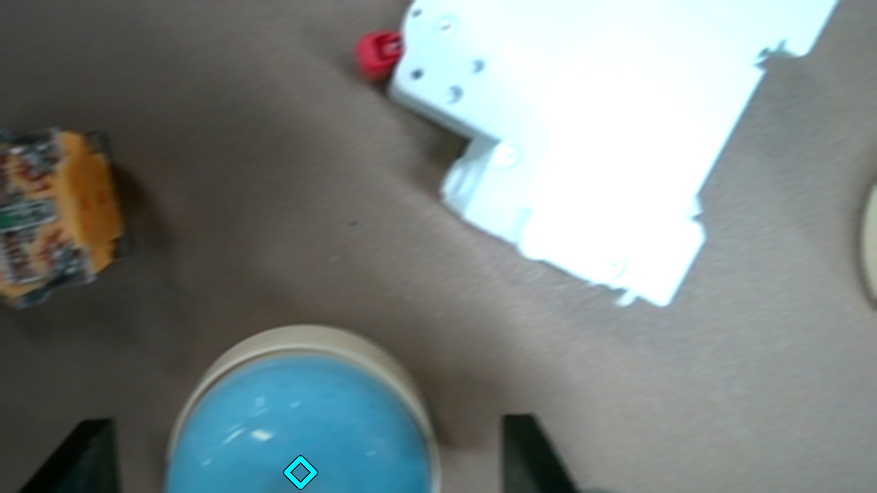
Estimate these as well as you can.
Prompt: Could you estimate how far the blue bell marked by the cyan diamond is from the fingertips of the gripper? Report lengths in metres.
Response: 0.038 m.

